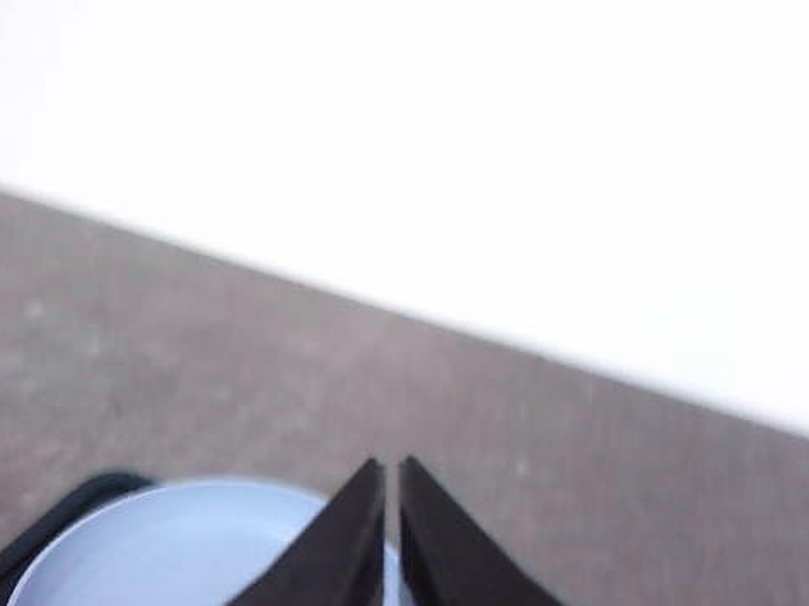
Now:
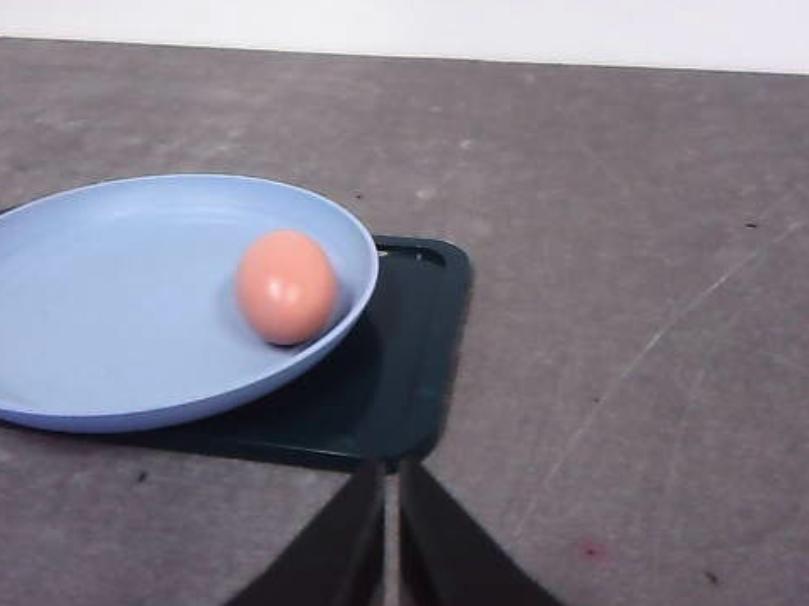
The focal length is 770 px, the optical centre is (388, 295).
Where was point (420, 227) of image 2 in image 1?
hidden
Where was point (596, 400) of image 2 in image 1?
out of view
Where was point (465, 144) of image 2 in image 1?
[523, 470]
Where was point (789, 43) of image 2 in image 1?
out of view
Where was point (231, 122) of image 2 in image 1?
[311, 389]
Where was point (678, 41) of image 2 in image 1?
[732, 388]
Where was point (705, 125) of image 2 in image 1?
[749, 497]
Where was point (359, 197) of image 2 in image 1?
hidden
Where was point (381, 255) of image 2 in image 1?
out of view
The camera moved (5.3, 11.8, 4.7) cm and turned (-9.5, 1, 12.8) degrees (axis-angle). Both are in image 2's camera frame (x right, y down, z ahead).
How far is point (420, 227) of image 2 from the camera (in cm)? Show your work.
Match in image 1: hidden, so can't triangulate
Depth by eye ≈ 44.5 cm
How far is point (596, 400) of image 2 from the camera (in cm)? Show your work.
Match in image 1: out of view, so can't triangulate
Depth by eye ≈ 31.9 cm
